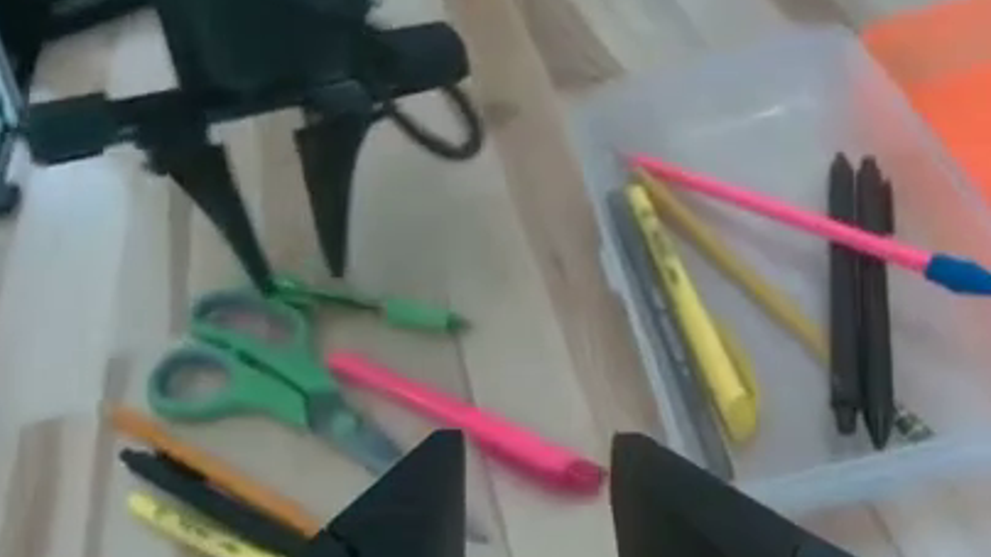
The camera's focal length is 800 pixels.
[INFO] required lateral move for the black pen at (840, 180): right
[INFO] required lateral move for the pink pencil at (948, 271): right
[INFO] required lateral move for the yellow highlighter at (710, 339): right
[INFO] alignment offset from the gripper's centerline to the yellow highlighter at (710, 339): 83 mm right, then 56 mm down
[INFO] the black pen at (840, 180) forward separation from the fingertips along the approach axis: 244 mm
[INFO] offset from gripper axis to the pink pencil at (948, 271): 159 mm right, then 24 mm down
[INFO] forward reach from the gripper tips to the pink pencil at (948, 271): 172 mm
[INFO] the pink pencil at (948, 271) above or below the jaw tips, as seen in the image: above
